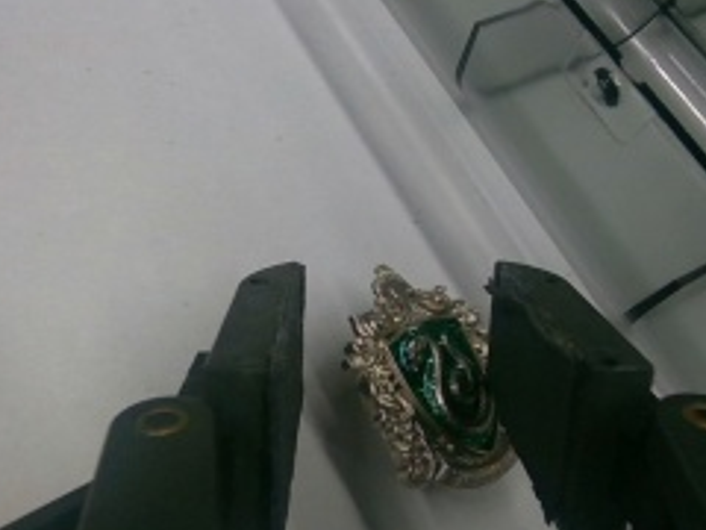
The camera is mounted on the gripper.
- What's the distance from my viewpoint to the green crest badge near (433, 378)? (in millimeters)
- The depth is 92 mm.
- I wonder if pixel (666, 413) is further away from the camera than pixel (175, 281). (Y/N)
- N
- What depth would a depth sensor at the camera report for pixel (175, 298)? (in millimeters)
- Depth: 117 mm.
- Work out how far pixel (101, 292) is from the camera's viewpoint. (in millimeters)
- Pixel (101, 292) sits about 116 mm away.
